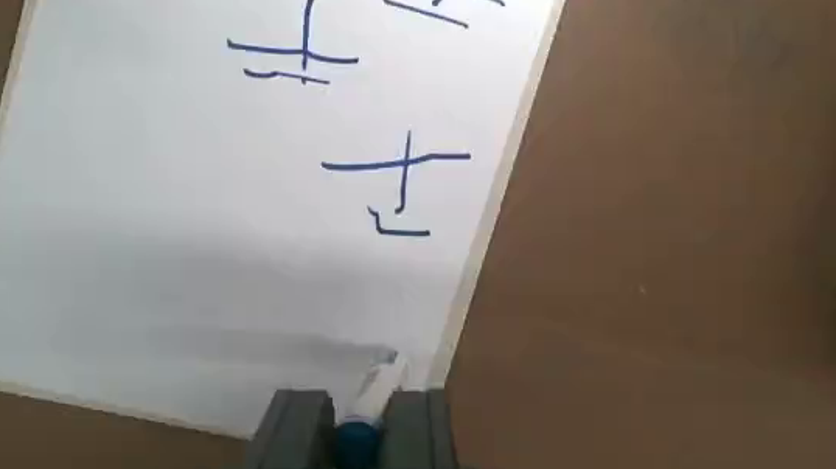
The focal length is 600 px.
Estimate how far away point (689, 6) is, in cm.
29.5
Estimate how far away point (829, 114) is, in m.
0.317
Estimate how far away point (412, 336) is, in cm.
29.3
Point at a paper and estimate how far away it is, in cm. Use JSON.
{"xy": [254, 135], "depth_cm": 26.6}
